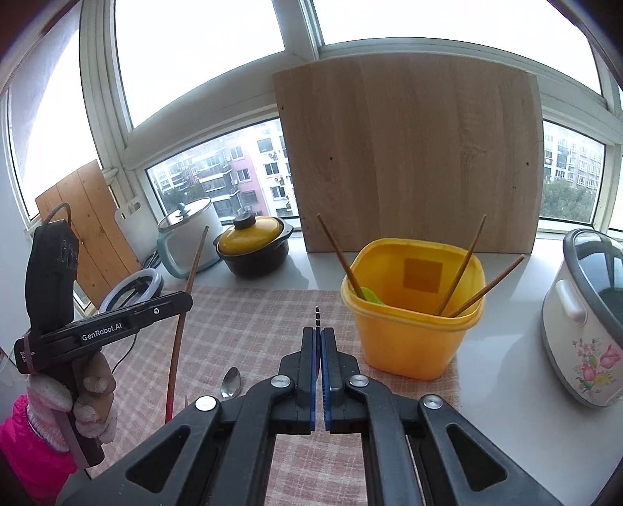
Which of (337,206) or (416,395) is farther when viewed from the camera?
(337,206)

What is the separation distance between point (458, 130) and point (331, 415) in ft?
1.547

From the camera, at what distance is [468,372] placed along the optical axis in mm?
252

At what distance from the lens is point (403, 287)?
30.9 cm

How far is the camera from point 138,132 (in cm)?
50.9

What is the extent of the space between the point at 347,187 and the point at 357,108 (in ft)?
0.524

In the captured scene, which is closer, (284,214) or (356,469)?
(356,469)

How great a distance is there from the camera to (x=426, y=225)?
0.443m

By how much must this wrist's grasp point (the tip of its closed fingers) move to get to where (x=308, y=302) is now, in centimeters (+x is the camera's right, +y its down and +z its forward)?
(-0.9, 2.1, 29.6)

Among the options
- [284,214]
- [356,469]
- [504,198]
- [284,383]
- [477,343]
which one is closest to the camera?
[284,383]

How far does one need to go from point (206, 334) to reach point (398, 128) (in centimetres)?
52.1

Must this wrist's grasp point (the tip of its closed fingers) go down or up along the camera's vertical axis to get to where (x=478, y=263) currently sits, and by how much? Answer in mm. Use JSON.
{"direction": "up", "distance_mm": 43}

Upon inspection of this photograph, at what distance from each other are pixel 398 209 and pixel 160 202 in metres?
0.807

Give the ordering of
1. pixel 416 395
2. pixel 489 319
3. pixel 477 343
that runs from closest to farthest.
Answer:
pixel 416 395, pixel 477 343, pixel 489 319

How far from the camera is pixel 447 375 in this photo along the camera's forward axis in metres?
0.259

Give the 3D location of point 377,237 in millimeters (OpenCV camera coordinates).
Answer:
(136, -68, 490)

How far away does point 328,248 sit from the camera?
53.8 centimetres

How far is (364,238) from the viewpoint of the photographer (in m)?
0.500

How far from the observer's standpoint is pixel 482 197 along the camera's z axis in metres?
0.372

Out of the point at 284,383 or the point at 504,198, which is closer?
the point at 284,383

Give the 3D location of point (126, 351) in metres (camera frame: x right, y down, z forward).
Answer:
(-0.427, 0.186, 0.398)

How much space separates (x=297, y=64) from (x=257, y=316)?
508 millimetres

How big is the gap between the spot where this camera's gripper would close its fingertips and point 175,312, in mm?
134

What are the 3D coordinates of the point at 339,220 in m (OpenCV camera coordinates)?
(0.055, -0.103, 0.494)

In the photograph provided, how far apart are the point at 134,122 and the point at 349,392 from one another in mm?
925

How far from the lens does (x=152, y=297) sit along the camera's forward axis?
514 millimetres

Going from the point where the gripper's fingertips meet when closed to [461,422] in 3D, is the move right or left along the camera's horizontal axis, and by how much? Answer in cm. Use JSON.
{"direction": "right", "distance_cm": 4.6}
